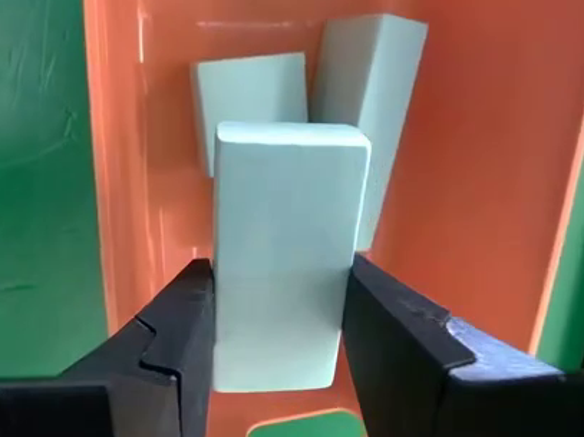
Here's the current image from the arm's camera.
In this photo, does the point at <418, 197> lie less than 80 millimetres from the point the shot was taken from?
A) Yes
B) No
B) No
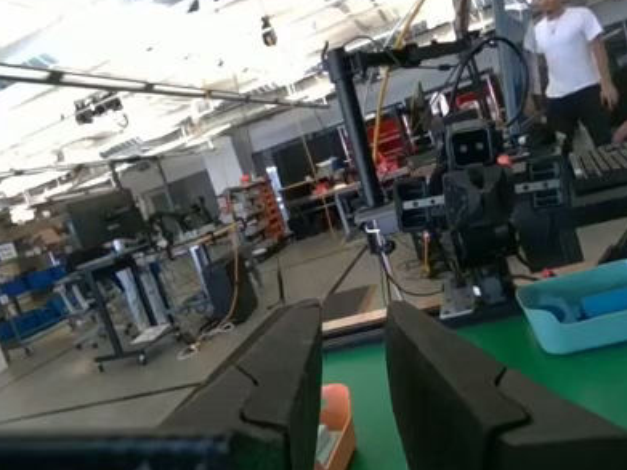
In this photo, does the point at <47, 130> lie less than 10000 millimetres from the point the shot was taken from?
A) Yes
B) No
A) Yes
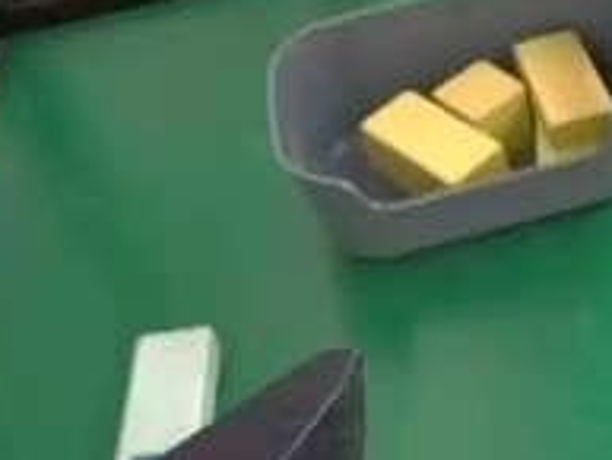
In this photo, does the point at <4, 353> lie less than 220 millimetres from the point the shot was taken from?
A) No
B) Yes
A) No
